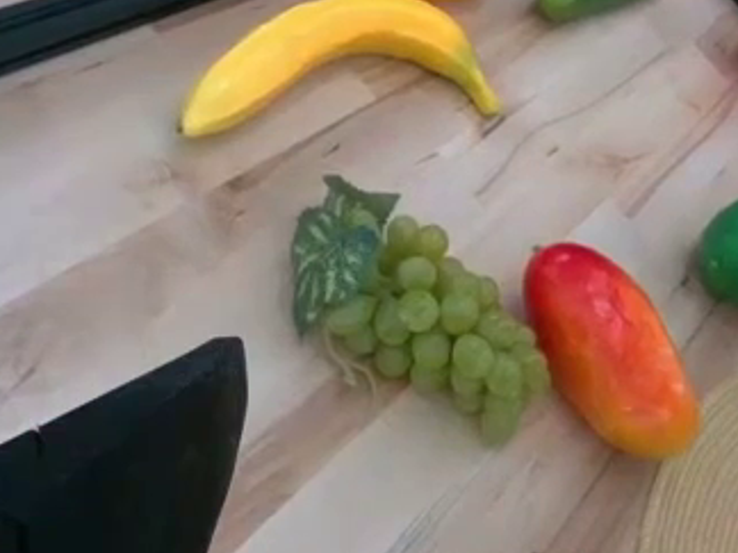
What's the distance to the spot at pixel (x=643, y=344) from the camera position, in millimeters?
345 millimeters

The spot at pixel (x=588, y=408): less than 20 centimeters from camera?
nope

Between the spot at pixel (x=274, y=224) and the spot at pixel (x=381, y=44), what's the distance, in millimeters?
132 millimeters

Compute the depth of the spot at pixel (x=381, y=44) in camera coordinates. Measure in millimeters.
419 millimeters

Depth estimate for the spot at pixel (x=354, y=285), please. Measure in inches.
12.7 inches

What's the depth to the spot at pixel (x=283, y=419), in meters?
0.325 meters

